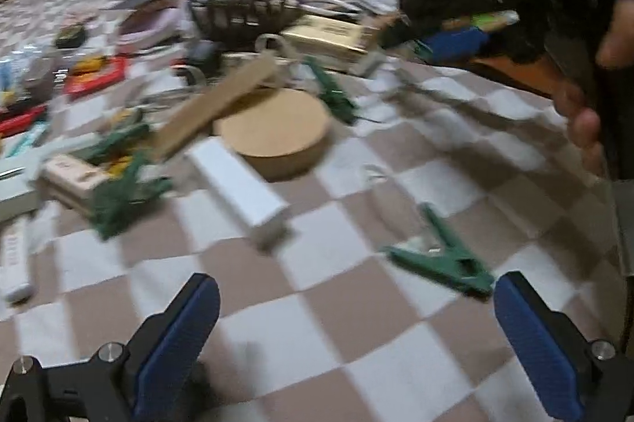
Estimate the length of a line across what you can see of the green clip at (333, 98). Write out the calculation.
Actual size ≈ 4.6 cm
Edges: (310, 70), (354, 122)
Size in the image = √((354 − 310)² + (122 − 70)²) = 68 px
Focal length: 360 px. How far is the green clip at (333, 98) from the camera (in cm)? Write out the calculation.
Depth = focal length × actual size / size in the image = 360 × 4.6 / 68 = 24.4 cm
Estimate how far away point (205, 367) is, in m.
0.122
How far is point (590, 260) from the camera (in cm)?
16.9
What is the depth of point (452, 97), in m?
0.267
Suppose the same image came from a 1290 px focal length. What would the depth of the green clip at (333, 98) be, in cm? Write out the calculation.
Depth = focal length × actual size / size in the image = 1290 × 4.6 / 68 = 87.3 cm
